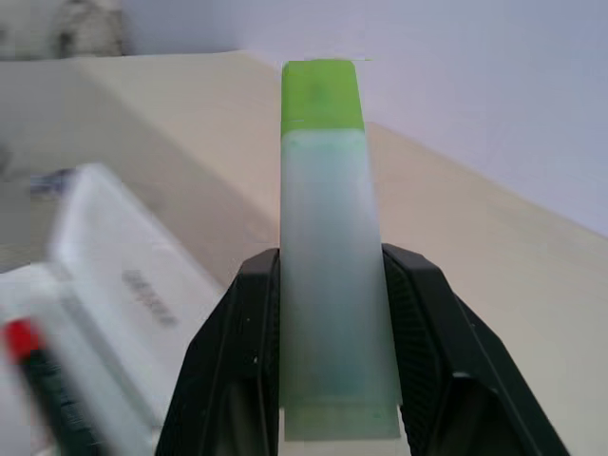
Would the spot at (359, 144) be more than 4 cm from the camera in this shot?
yes

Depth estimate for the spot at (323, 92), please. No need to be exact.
Close to 11 cm.

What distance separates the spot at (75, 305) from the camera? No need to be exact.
Maybe 26 cm.

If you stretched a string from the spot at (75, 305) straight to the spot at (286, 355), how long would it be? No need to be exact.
They're about 24 cm apart.

